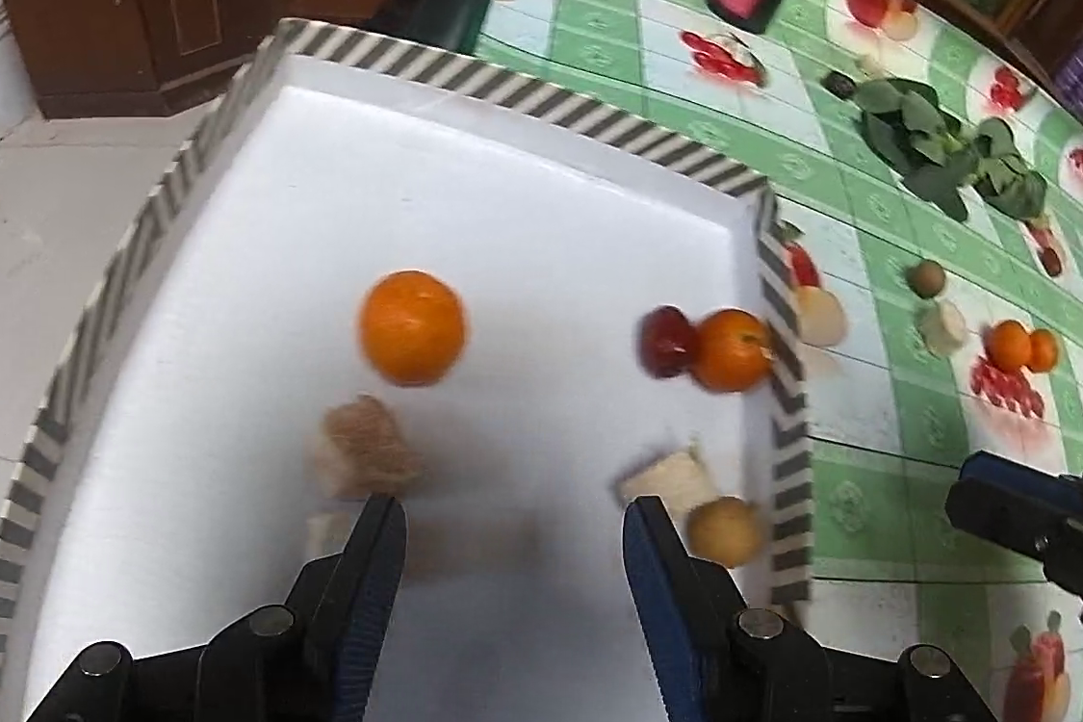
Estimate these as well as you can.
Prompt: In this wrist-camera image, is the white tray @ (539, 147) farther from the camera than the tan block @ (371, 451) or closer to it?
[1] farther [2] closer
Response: 1

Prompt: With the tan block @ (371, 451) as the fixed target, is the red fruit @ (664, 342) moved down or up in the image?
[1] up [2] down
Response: 2

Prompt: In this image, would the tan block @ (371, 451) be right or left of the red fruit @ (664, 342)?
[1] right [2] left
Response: 2

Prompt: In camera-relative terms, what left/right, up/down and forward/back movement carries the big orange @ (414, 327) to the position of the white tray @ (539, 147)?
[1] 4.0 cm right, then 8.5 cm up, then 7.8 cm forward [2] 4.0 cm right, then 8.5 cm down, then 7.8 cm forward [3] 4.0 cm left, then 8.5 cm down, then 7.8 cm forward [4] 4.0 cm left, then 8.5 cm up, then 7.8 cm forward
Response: 1

